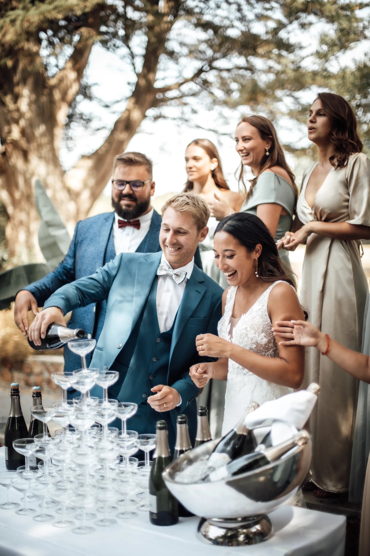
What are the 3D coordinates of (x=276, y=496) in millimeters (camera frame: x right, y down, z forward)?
(197, 473, 1146)

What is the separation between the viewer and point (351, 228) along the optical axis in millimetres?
2686

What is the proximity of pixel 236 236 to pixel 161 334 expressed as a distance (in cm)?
50

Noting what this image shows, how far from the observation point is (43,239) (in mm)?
5801

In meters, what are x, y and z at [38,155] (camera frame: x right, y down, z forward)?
(-1.61, -1.34, 5.82)

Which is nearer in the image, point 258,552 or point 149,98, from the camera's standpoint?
point 258,552

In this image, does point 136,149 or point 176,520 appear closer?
point 176,520

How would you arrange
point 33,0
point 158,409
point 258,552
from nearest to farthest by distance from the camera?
1. point 258,552
2. point 158,409
3. point 33,0

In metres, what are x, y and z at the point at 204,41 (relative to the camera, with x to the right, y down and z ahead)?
(0.19, -2.30, 5.14)

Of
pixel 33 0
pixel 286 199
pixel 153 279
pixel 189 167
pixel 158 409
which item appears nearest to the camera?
pixel 158 409

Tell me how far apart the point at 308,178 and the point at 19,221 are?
384cm

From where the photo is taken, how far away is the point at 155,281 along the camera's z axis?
2.22 metres

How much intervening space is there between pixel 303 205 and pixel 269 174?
0.25 m

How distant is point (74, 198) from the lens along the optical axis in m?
5.84

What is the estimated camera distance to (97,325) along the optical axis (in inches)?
116

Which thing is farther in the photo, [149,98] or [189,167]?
[149,98]

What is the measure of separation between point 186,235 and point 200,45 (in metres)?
3.73

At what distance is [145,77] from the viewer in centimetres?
559

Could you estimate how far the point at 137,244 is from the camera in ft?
9.98

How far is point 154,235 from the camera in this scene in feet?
9.80

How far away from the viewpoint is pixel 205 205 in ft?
7.15

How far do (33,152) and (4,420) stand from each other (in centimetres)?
285

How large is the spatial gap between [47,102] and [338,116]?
393 cm
